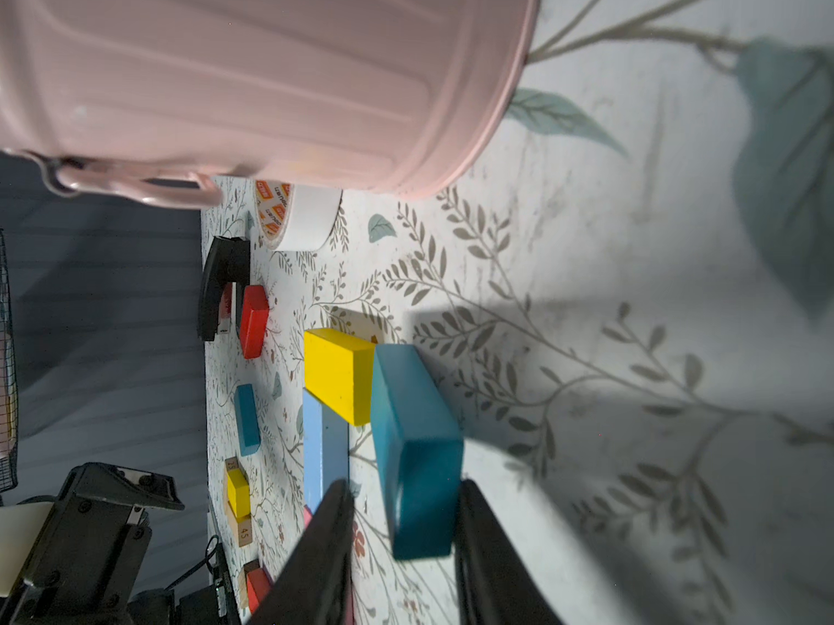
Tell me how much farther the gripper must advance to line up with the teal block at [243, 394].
It's 23.3 centimetres.
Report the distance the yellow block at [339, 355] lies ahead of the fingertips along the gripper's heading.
Estimated 7.0 centimetres.
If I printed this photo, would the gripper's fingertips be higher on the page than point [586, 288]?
No.
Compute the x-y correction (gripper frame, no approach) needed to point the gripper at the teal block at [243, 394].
Shift 17.0 centimetres left and 17.5 centimetres down.
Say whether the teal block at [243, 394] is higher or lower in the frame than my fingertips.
In the frame, the teal block at [243, 394] appears higher than the fingertips.
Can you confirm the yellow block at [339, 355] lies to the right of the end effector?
no
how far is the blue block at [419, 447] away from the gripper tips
2.2 centimetres from the fingertips.
